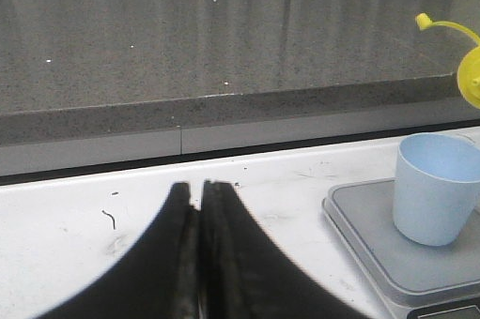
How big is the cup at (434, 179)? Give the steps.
True size: about 10.1 cm
Opposite edges: (405, 235), (457, 138)
Apparent size = sqrt((457 - 405)^2 + (235 - 138)^2) = 110 px
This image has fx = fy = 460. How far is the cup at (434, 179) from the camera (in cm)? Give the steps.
Depth = focal length * true size / apparent size = 460 * 10.1 / 110 = 42.2 cm
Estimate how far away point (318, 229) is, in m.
0.493
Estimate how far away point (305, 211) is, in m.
0.519
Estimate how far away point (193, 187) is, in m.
0.557
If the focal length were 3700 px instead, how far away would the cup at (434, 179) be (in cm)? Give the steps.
Depth = focal length * true size / apparent size = 3700 * 10.1 / 110 = 339.7 cm
